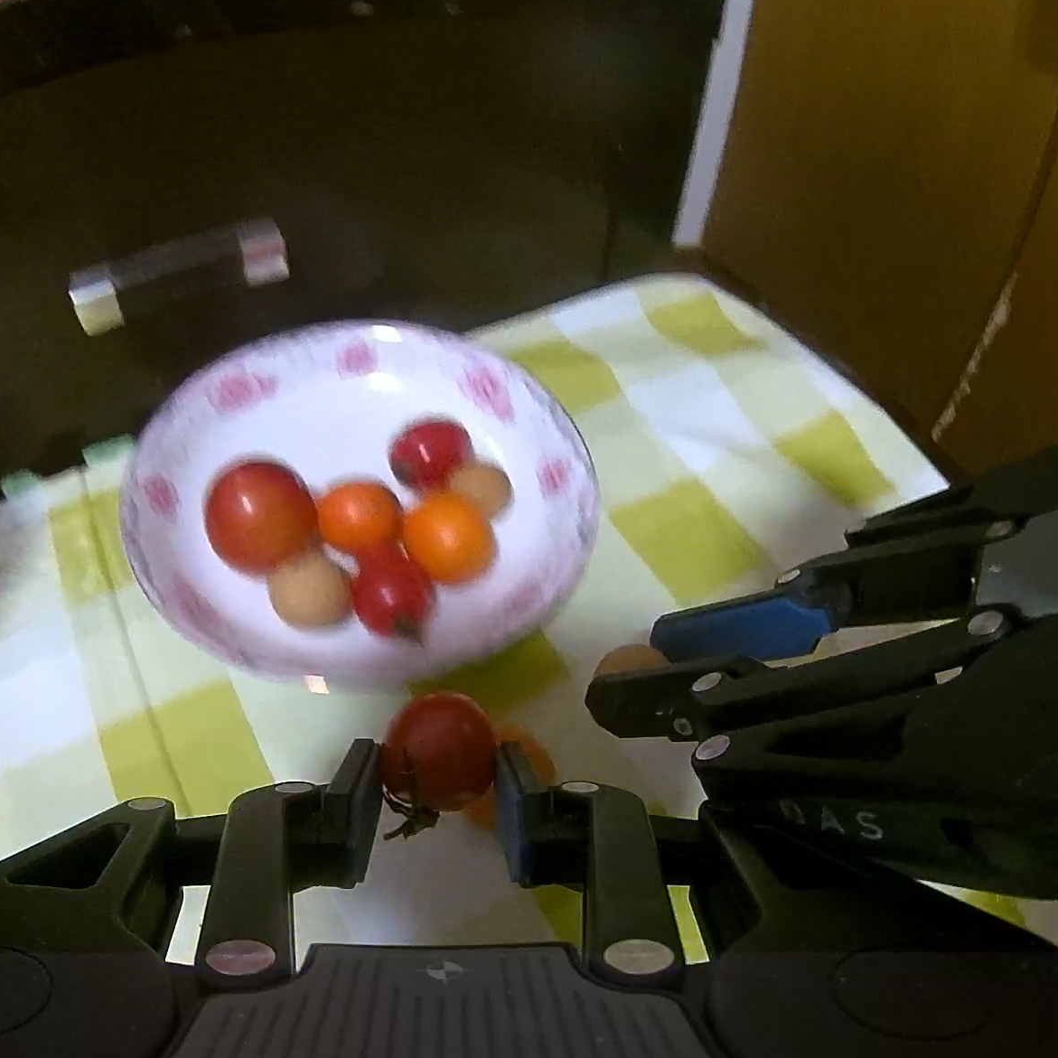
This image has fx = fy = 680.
Give me the width of the orange at <447, 535>, please. Answer in millimeters. 30 millimeters
How far is the small red tomato at <427, 449> from me, looking through this camera? Answer in millimeters. 266 millimeters
Distance of the orange at <447, 535> from the lens? Answer in millimeters. 241 millimeters
